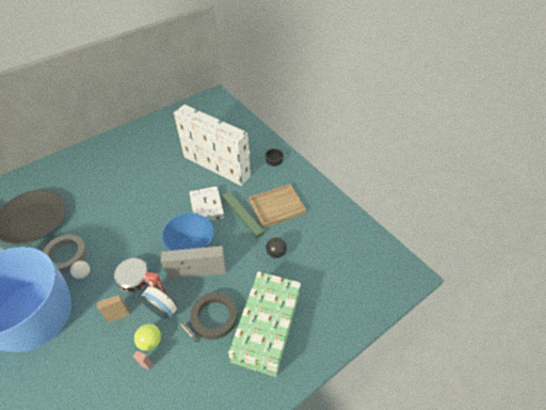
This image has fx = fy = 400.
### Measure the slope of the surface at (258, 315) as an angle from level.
0 deg

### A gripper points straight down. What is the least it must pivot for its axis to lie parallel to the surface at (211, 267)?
0 deg

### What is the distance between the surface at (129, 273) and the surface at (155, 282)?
99 mm

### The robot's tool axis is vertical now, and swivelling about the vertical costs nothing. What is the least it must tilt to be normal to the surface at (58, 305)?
86 deg

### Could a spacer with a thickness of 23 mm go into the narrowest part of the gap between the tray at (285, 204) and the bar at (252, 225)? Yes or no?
No

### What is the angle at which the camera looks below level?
51 deg

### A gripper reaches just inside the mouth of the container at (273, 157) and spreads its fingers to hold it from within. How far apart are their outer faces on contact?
54 mm

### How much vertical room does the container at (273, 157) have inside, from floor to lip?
21 mm

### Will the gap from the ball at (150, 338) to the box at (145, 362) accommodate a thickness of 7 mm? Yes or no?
Yes

